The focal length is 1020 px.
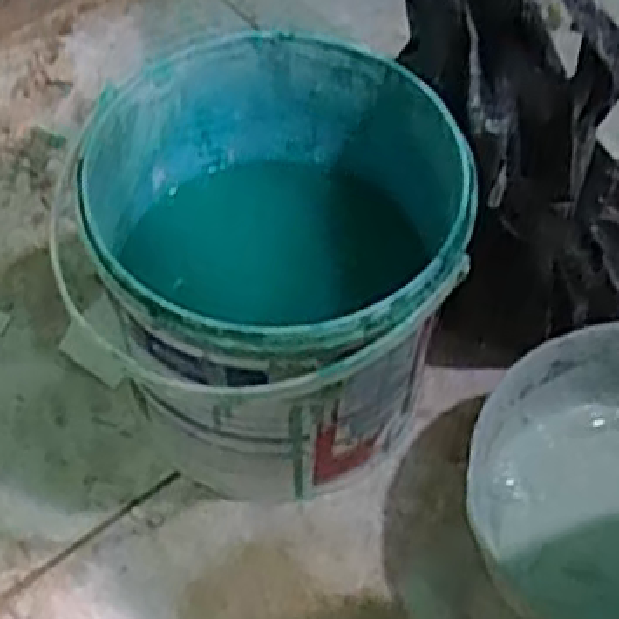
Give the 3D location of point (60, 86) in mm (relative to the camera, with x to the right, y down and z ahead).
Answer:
(-183, -163, 756)

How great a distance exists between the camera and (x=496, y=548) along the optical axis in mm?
571

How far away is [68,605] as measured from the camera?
547mm

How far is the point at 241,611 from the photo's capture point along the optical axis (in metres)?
0.55

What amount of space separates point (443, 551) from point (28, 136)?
40.8cm

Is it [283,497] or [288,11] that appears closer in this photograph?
[283,497]

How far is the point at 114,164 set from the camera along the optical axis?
1.724 feet

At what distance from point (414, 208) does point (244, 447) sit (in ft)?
0.56

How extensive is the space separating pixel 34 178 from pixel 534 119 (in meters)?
0.35

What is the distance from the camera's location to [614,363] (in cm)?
58.0

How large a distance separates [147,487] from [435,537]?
16.8 centimetres

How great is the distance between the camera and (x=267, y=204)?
61.9cm

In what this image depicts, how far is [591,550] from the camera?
572mm

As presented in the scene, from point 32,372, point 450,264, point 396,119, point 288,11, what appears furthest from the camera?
point 288,11

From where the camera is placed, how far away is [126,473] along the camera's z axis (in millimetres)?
588

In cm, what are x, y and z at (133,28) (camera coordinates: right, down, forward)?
(-13.8, -21.8, 81.0)

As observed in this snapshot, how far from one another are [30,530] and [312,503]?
161 mm

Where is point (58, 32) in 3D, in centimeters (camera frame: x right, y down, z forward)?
(-19.4, -21.2, 79.5)

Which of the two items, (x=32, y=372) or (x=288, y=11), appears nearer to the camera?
(x=32, y=372)

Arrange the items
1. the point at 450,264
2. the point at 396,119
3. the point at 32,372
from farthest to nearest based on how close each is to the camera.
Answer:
1. the point at 32,372
2. the point at 396,119
3. the point at 450,264

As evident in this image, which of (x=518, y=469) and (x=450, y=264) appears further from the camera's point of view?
(x=518, y=469)

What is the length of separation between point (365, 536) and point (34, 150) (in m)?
0.36

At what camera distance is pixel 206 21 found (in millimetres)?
804
